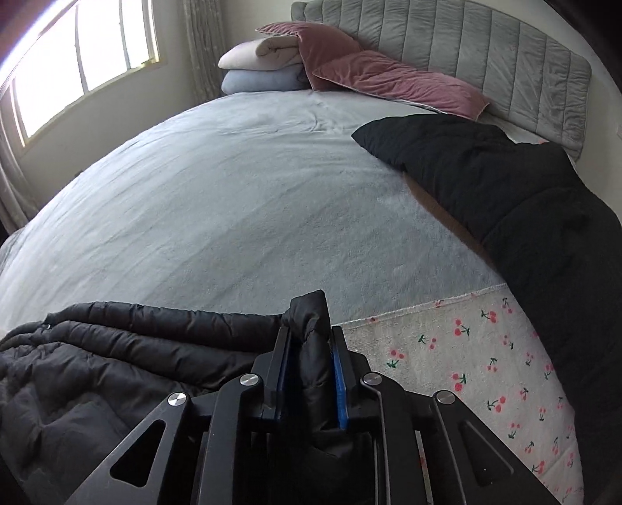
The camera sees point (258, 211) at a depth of 0.275 metres.
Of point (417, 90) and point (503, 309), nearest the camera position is point (503, 309).
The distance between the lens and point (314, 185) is 0.301 metres.
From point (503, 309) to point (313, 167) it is 0.306 metres.
